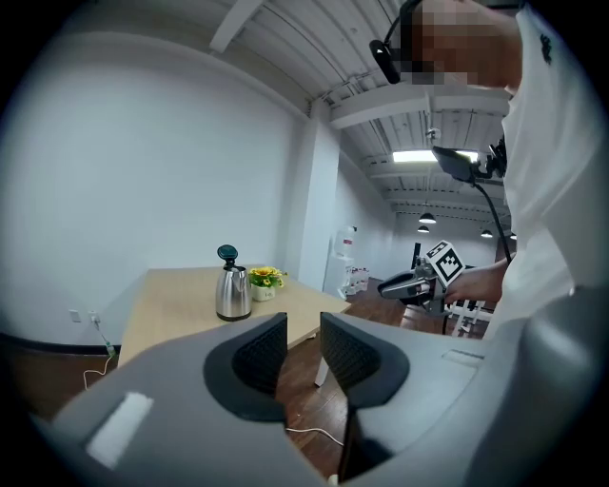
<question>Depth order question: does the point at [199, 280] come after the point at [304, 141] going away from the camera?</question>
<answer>no</answer>
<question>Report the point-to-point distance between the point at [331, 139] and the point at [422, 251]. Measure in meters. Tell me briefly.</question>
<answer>approx 4.81 m</answer>
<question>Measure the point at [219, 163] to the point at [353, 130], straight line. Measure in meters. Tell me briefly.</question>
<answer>About 2.31 m.</answer>
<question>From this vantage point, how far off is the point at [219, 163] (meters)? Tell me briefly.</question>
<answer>About 1.02 m from the camera.</answer>
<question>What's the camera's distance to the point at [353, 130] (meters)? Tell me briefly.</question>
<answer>Maybe 2.09 m.</answer>
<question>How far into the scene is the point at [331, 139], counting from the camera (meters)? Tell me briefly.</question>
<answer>Approximately 1.69 m.</answer>
